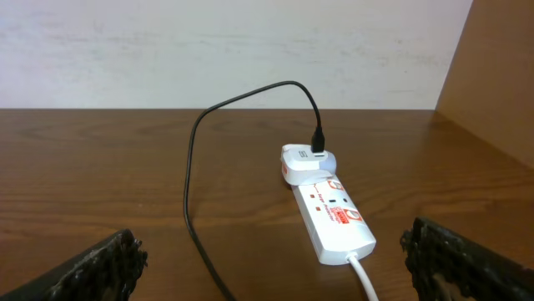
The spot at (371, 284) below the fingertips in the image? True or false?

True

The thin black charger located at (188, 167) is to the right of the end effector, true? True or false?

False

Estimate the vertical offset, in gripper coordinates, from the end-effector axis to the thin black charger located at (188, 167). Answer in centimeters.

11.3 cm down

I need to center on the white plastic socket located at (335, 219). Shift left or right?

Right

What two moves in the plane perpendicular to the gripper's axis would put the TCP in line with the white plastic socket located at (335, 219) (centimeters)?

7.8 cm right / 12.6 cm down

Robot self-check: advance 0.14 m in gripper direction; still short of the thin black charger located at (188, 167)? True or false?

True

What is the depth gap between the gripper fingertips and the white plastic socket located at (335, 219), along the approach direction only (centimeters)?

Around 17.2 cm

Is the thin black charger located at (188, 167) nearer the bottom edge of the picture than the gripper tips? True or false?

False

